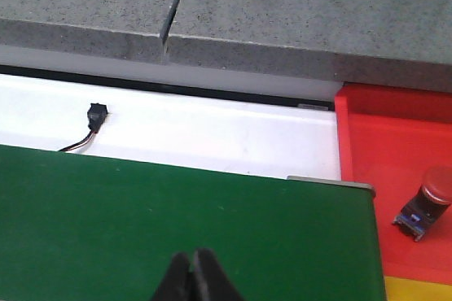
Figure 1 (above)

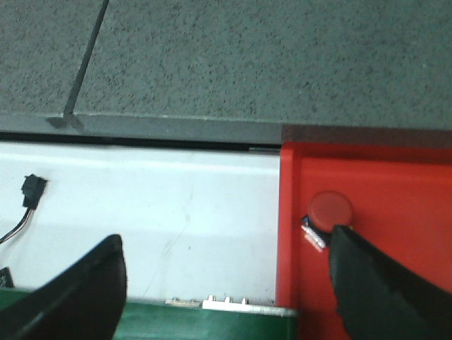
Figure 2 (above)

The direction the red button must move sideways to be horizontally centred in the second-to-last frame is left.
